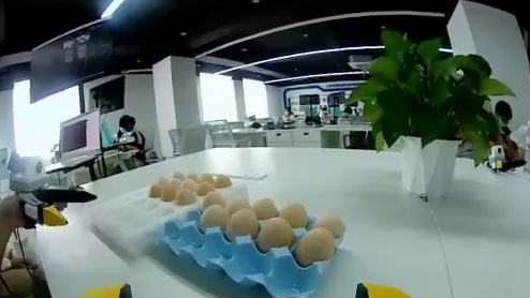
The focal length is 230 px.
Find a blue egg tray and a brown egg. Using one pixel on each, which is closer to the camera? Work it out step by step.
Blue egg tray: at (291, 283), depth ≈ 20.3 cm
Brown egg: at (244, 222), depth ≈ 26.7 cm
Comparison: 20.3 < 26.7
Closer to the camera: blue egg tray
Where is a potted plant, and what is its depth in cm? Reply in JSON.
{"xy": [425, 99], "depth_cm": 29.5}
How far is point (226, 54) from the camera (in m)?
4.595
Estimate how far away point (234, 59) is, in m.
5.034
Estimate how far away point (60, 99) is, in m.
3.166
